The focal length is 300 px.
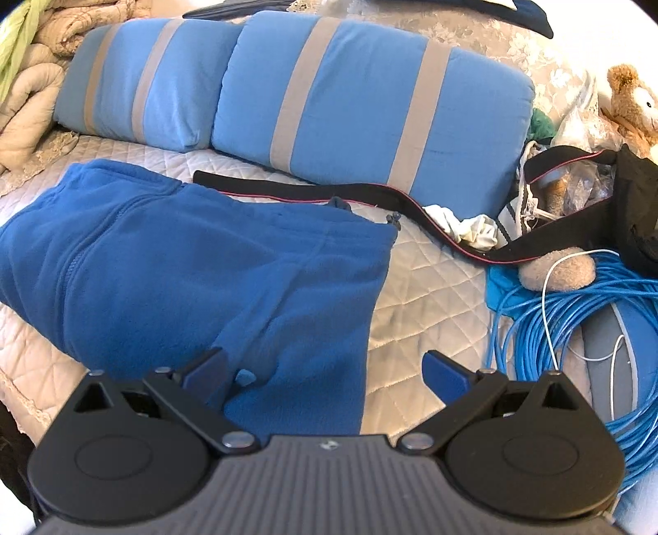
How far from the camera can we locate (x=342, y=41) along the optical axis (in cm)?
43.0

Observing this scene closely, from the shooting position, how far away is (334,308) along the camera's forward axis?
0.251m

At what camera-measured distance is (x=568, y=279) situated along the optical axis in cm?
32.3

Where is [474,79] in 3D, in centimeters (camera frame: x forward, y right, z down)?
(39.5, 25.2, -33.6)

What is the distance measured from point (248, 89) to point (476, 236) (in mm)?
500

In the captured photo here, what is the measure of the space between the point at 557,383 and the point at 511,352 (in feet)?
1.079

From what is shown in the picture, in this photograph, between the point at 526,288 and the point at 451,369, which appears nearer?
the point at 451,369

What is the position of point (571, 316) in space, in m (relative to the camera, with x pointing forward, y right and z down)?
(0.322, 0.340, 0.054)

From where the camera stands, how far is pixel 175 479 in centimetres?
4.1

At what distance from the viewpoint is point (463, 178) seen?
18.14 inches

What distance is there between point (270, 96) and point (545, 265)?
547mm

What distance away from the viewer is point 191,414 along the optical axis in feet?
0.210

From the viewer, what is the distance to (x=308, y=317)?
23.5cm

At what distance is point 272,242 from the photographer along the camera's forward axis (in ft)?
1.021

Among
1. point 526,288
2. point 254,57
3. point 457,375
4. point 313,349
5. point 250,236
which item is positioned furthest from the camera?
point 254,57

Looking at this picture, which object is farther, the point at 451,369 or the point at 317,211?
the point at 317,211

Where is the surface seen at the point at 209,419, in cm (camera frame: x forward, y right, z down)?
(6.3, -2.7, 3.4)

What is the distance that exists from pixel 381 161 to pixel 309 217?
0.223 metres

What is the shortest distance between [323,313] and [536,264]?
13.54 inches

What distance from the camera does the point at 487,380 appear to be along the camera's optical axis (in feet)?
0.269

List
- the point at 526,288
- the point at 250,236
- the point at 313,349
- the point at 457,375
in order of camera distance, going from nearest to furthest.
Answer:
1. the point at 457,375
2. the point at 313,349
3. the point at 250,236
4. the point at 526,288

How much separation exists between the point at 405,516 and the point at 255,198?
1.653ft

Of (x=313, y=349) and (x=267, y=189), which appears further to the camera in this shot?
(x=267, y=189)
